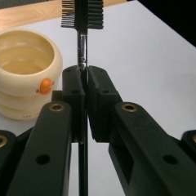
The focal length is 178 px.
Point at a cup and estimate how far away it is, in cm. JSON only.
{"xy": [21, 78], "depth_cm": 19.7}
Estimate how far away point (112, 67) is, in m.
0.383
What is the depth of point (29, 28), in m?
0.394
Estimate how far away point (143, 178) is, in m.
0.057
